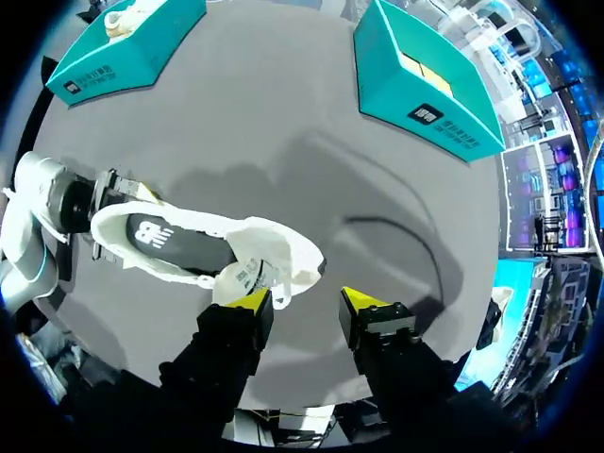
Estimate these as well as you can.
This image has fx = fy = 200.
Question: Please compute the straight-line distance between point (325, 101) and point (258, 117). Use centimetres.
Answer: roughly 12 cm

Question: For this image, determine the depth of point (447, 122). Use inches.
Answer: roughly 11 in

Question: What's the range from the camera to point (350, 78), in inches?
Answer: roughly 13 in

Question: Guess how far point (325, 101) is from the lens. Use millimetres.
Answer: roughly 315 mm

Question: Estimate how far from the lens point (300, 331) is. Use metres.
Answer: roughly 0.29 m

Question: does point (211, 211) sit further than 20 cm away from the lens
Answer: yes

